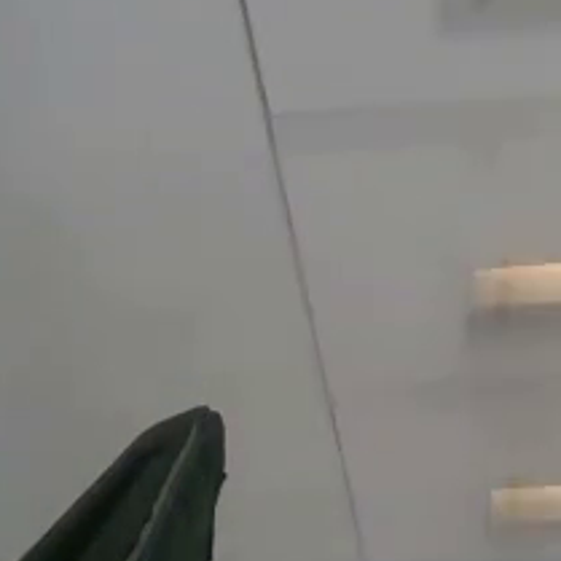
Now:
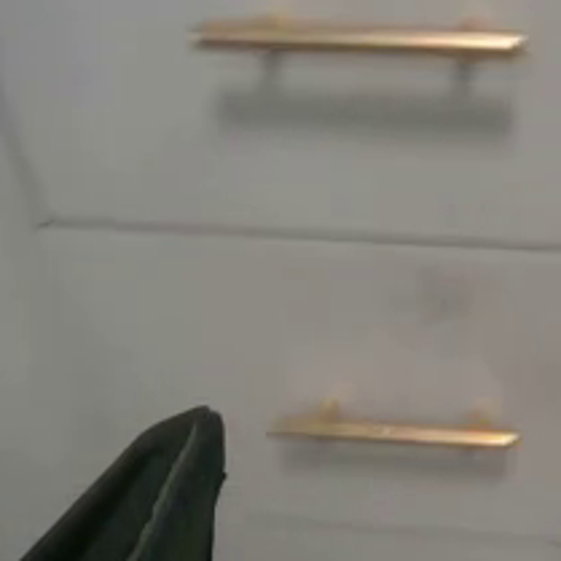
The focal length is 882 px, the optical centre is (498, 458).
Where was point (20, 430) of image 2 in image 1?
[235, 342]
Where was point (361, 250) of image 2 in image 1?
[551, 126]
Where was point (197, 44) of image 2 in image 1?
out of view
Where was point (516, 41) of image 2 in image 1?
out of view
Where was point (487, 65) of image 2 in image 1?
out of view
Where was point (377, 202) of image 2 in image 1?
out of view
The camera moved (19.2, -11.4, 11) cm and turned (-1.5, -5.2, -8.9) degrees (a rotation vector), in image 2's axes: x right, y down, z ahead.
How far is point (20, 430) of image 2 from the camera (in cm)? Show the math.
Match in image 1: (235, 342)
Lens distortion: small
Corrected for the turn = (235, 342) rotated by (1.5, 5.2, 8.9) degrees = (341, 289)
Disparity in x = 341 - 20 = 321 px
Pixels from centre = 341 - 498 = -157 px
Depth = (focal length · move right - pixels from centre · move ahead) / disparity = (882 · 19.2 - (-157) · 11) / 321 = (16934.4 - (-1727)) / 321 = 18661.4 / 321 = 58.1 cm
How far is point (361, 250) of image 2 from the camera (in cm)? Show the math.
Match in image 1: (551, 126)
Lens distortion: small
Corrected for the turn = (551, 126) rotated by (1.5, 5.2, 8.9) degrees = (687, 114)
Disparity in x = 687 - 361 = 326 px
Pixels from centre = 687 - 498 = 189 px
Depth = (focal length · move right - pixels from centre · move ahead) / disparity = (882 · 19.2 - 189 · 11) / 326 = (16934.4 - 2079) / 326 = 14855.4 / 326 = 45.6 cm
